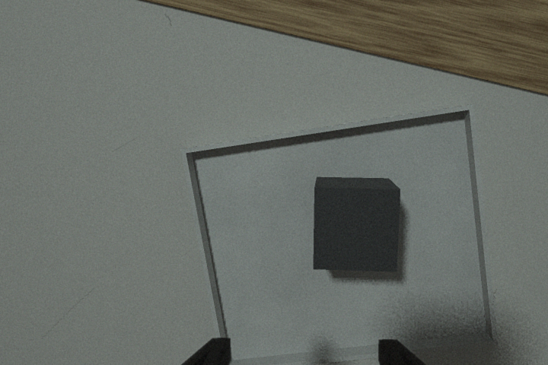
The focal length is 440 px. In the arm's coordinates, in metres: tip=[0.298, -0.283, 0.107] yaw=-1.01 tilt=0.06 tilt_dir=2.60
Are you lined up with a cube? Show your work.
Cube: pixel (356, 224)
Going straight down, the gripper lands at: (315, 245)
Error right in the image ≈ 0.021 m
Error up in the image ≈ 0.021 m
Image right, in the arm's axes = (cos(yaw), sin(yaw)) = (cos(-1.01), sin(-1.01)) = (0.532, -0.847)
Image up, in the arm's axes = (-sin(yaw), cos(yaw)) = (0.847, 0.532)
Move = error right * image right + error up * image up = 0.021 * (0.532, -0.847) + 0.021 * (0.847, 0.532) = (0.029, -0.007) m
New position = tip + move = (0.298, -0.283) + (0.029, -0.007) = (0.327, -0.290) m
Length of the move = sqrt(0.029^2 + (-0.007)^2) = 0.030 m
Lined up (within 0.02 m)? 0.030 >= 0.02, so no
